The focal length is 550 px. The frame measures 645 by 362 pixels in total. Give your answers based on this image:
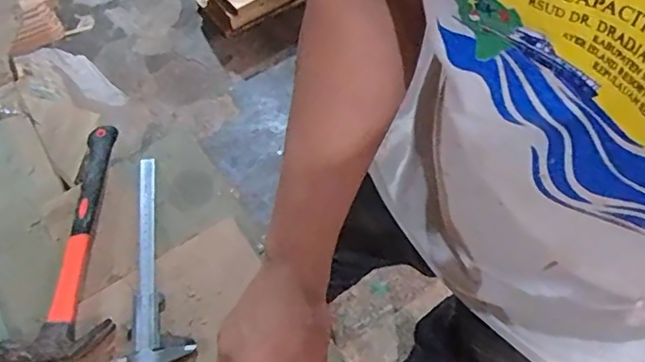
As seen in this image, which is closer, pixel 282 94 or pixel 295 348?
pixel 295 348

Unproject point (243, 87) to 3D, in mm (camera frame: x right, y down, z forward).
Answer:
(-247, -289, 1654)

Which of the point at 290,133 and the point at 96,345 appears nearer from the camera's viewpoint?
the point at 290,133

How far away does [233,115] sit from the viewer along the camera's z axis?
1.601 metres

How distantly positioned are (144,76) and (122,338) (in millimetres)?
1246

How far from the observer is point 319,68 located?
0.401m

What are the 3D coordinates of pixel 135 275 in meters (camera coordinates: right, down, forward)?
(-0.193, 0.096, 0.551)

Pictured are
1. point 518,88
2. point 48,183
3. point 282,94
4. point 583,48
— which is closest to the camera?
point 583,48

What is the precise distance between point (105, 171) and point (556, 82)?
48.7cm

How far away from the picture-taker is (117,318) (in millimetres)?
525

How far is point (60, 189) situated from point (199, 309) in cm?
23.0

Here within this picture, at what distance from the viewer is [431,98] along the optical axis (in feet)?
1.653

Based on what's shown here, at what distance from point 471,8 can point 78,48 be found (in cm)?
172.1

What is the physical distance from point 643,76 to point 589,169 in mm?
56

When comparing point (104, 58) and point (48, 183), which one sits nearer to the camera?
point (48, 183)

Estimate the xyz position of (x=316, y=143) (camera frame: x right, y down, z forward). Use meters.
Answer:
(-0.006, -0.029, 0.417)

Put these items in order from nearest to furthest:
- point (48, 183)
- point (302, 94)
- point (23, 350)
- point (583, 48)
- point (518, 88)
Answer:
point (583, 48)
point (518, 88)
point (302, 94)
point (23, 350)
point (48, 183)

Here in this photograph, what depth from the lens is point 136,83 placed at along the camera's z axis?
1.589 m

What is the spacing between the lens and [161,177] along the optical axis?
60.8cm

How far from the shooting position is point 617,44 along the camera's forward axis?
0.789ft

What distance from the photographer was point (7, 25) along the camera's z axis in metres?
0.721

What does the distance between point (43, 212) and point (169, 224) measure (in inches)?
5.85

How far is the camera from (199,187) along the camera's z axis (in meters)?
0.608
